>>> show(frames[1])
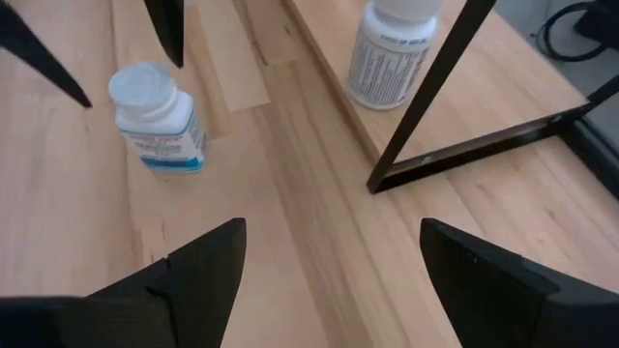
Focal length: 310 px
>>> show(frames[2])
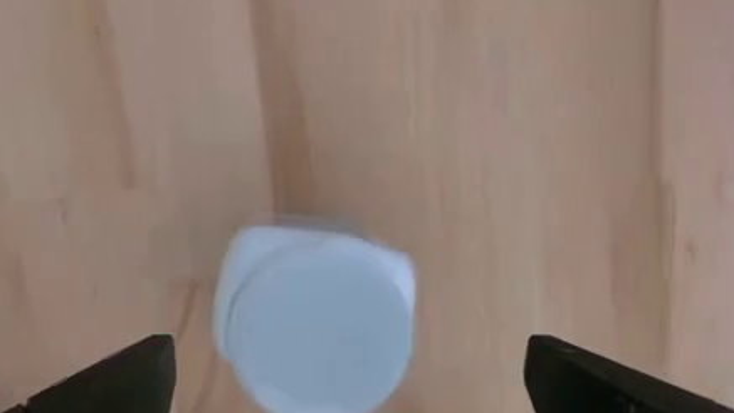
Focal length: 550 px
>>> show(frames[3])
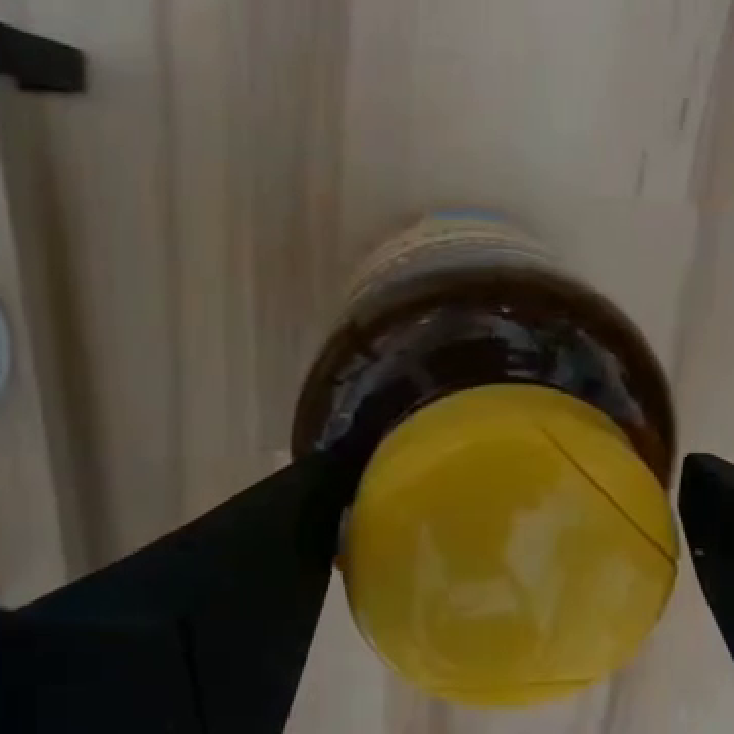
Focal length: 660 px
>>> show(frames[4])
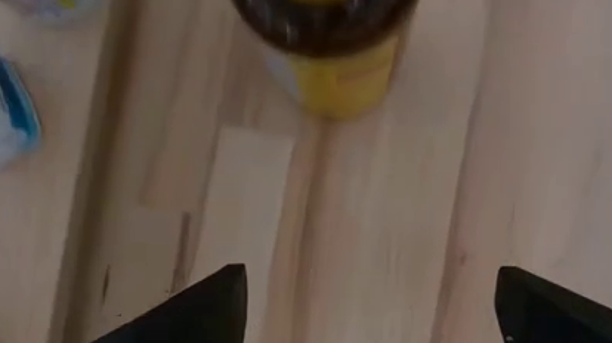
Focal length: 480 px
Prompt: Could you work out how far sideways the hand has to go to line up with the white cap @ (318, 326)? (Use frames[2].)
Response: Left by 0.8 cm.

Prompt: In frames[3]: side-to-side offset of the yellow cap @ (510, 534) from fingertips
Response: Left by 0.4 cm.

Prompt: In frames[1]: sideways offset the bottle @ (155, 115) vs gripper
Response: Left by 10.9 cm.

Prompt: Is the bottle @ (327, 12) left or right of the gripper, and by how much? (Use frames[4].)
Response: Left by 1.4 cm.

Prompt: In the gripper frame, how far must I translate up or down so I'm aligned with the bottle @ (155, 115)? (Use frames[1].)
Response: Up by 2.1 cm.

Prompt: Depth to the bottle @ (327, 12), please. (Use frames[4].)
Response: Approximately 15.0 cm.

